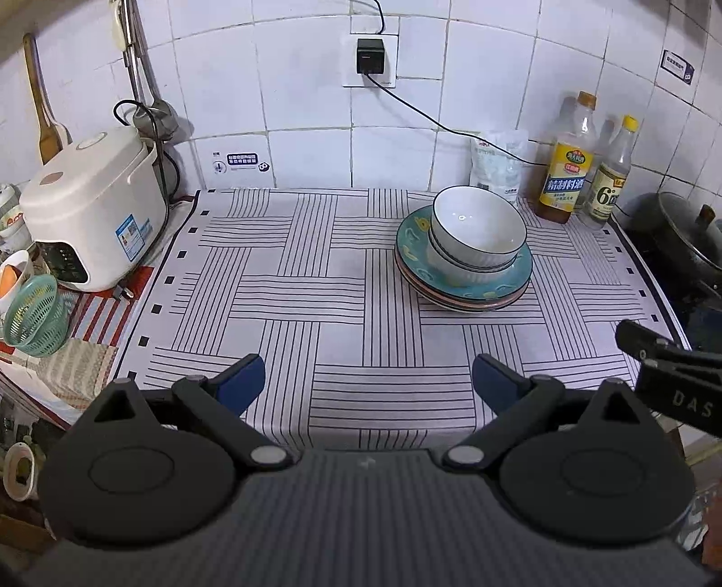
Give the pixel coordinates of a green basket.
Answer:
(36, 316)

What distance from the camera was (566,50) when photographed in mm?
394

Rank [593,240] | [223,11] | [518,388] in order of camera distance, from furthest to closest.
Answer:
[593,240], [223,11], [518,388]

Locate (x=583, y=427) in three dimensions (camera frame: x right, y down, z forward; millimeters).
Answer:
(51, 34, 60)

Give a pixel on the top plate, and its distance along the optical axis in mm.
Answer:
(415, 253), 445 mm

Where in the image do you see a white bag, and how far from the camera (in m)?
[497,167], 0.531 m

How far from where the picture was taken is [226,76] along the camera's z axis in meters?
0.456

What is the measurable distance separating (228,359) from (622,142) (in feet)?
2.396

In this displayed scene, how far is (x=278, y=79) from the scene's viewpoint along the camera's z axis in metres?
0.469

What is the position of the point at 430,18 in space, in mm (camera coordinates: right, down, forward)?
(100, -392, 390)

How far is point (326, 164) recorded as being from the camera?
59.5cm

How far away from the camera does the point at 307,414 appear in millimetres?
343

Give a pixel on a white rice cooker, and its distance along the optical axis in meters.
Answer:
(90, 203), 0.344 meters

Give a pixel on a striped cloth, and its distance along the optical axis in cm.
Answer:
(293, 289), 45.9 cm

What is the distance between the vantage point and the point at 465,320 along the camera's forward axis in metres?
0.426

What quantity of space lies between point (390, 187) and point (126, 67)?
1.818 ft

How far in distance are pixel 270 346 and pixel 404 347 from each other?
163 mm

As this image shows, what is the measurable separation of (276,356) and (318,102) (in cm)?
40.4

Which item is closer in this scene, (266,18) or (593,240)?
(266,18)

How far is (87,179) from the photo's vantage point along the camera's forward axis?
0.331m

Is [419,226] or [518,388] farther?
[419,226]

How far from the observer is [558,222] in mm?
573
